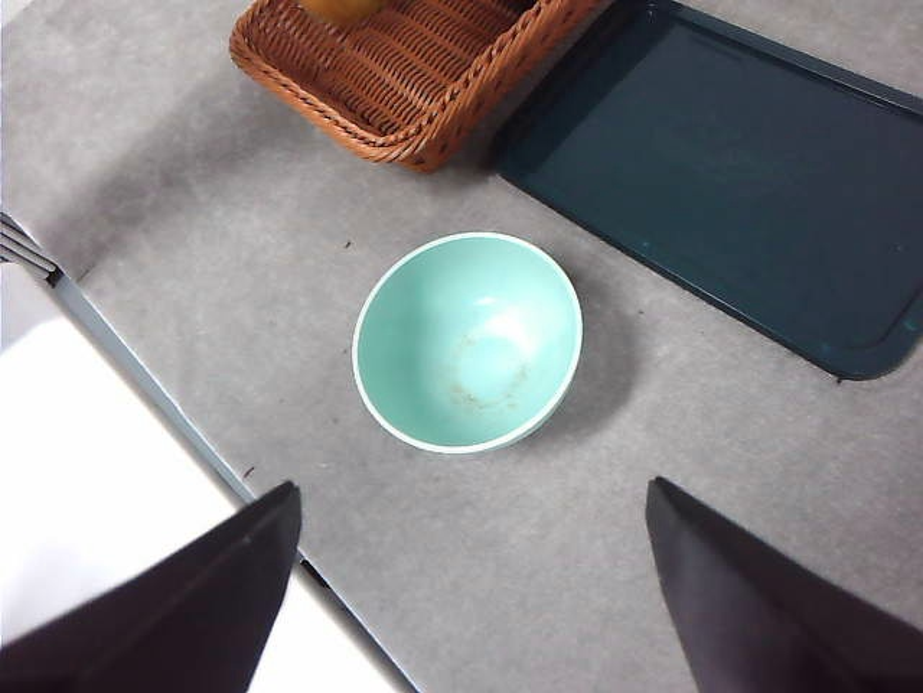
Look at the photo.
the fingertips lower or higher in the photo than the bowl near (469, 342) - Lower.
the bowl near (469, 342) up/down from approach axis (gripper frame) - Down: 7 centimetres.
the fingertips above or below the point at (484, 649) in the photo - Above.
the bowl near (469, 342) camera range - 38 centimetres.
